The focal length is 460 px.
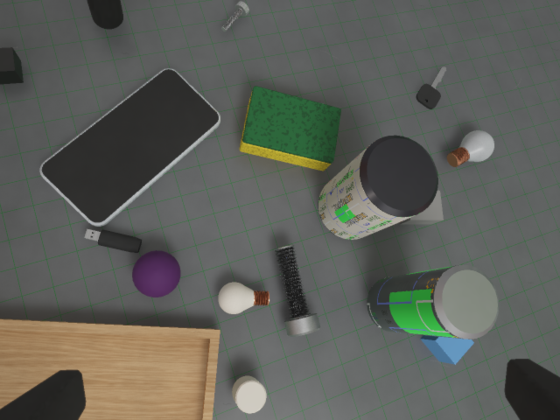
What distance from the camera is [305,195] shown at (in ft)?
1.502

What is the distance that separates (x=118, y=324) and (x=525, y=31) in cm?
57.6

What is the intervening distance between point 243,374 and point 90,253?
0.173 metres

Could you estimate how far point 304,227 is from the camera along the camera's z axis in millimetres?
450

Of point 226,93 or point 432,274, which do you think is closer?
point 432,274

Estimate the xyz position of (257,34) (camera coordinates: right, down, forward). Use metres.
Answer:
(-0.023, -0.186, 0.486)

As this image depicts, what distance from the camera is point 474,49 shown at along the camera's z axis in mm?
541

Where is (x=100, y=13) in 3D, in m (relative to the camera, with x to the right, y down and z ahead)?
(-0.167, -0.182, 0.430)

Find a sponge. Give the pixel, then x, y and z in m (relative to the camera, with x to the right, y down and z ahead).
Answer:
(290,129), at (0.011, -0.077, 0.436)

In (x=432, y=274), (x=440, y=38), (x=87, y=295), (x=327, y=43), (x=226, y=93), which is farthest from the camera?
(x=440, y=38)

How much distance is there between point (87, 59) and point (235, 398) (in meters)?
0.339

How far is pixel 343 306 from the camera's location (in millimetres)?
441

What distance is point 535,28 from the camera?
1.864 ft

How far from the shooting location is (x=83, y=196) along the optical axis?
0.407 metres

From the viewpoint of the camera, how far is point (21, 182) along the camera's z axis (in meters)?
0.407

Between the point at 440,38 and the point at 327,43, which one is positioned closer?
the point at 327,43

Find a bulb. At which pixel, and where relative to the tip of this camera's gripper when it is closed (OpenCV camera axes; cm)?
[241,297], offset (-3.7, 3.7, 29.2)

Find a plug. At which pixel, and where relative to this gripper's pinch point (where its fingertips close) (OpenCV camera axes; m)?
(115,240), offset (-0.146, -0.013, 0.296)

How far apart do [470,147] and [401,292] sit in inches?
7.80

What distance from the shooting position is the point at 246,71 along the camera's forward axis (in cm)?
47.4

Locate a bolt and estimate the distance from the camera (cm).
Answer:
[295, 300], 40.9 cm

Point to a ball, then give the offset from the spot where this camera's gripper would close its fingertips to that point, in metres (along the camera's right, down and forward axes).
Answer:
[156,274], offset (-0.104, 0.013, 0.270)

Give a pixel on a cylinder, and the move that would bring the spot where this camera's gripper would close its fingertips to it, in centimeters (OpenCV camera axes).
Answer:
[248,394], offset (-2.9, 11.2, 27.3)
